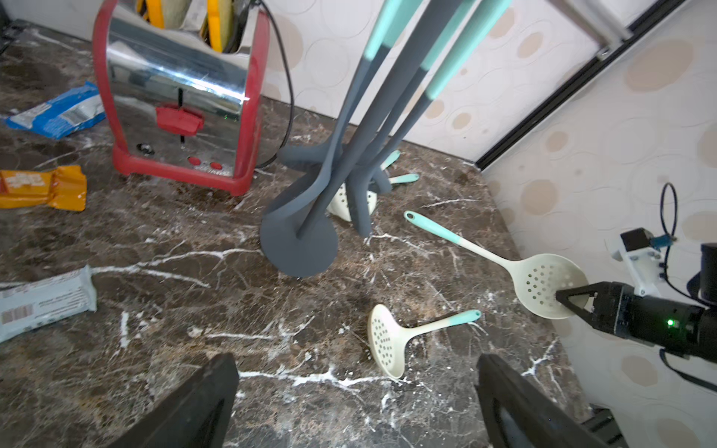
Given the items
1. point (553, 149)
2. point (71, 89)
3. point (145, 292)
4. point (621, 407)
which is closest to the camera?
point (145, 292)

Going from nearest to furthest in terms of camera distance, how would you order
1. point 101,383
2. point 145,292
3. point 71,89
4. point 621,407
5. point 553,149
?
point 101,383 → point 145,292 → point 71,89 → point 621,407 → point 553,149

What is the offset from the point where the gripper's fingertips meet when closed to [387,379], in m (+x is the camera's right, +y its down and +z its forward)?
(0.050, 0.182, 0.302)

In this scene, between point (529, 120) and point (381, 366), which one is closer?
point (381, 366)

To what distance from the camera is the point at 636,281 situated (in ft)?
1.135

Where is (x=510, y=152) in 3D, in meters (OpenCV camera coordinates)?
(0.536, -0.229, 0.869)

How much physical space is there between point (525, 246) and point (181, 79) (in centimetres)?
92.7

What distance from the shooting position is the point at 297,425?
0.320 metres

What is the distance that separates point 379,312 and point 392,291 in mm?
71

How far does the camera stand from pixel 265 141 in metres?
0.518

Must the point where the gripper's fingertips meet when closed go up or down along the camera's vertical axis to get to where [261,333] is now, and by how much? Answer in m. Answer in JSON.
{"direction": "down", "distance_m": 0.094}

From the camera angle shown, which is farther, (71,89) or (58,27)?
(58,27)

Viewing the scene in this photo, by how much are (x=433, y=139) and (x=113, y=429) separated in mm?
885

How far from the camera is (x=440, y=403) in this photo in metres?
0.419

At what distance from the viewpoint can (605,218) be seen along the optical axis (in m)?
0.633

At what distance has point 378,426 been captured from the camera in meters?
0.361

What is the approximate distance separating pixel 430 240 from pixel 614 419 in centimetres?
58.4

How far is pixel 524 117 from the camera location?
2.640 feet

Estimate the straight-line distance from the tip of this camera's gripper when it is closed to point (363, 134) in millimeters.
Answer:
214

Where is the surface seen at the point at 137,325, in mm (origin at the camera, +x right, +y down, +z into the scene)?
(-259, 114, 297)

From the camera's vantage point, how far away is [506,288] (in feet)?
2.099

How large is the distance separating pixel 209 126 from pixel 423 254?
1.500 feet

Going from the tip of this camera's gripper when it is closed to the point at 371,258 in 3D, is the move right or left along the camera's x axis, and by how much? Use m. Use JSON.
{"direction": "right", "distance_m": 0.032}

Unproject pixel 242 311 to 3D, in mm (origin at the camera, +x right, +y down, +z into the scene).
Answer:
(-159, 117, 353)

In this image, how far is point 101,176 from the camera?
354 mm

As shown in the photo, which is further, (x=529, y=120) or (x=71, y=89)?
(x=529, y=120)

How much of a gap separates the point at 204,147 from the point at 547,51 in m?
0.813
